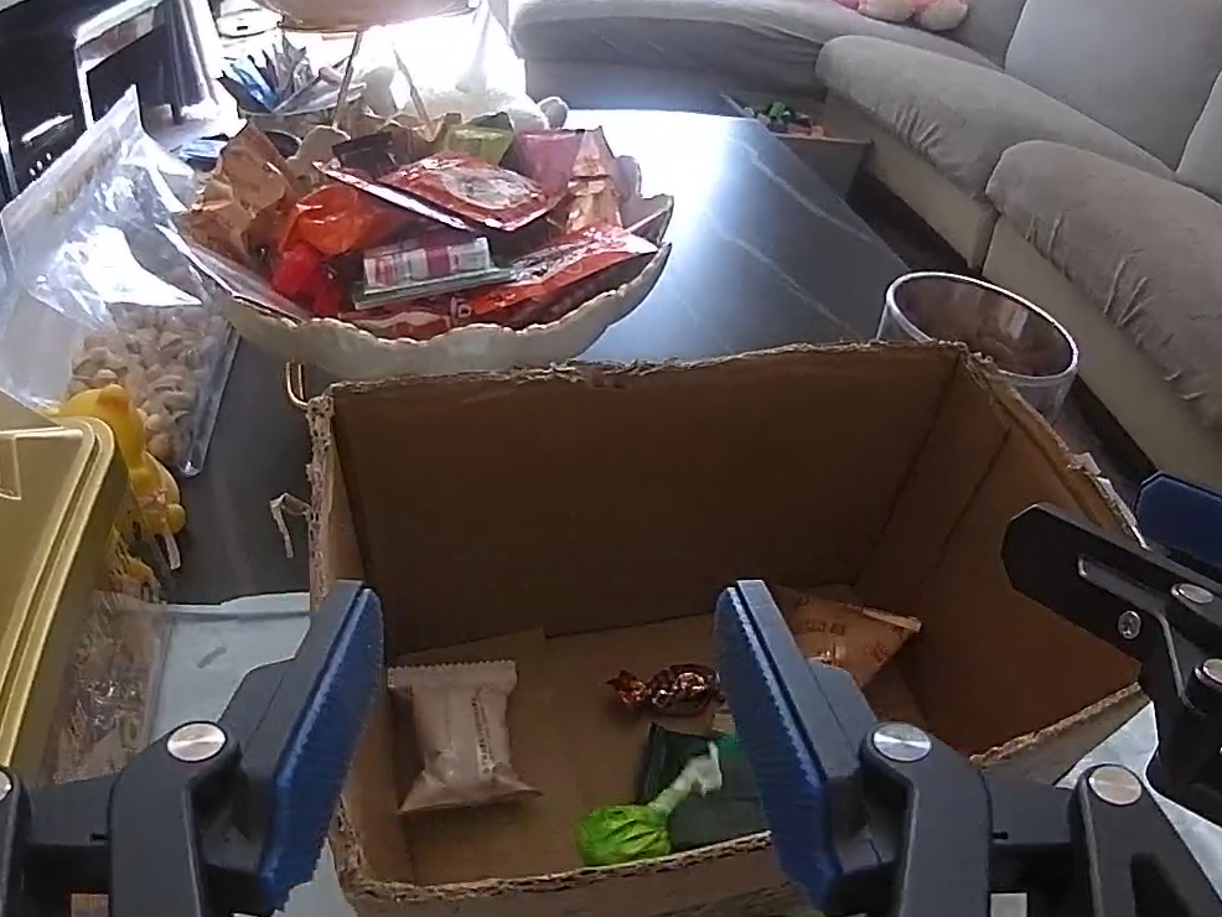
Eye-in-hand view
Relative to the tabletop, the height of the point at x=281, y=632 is 0 inches.
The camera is 11 inches above the tabletop.
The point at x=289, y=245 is 4 inches above the tabletop.
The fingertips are 7 inches off the tabletop.
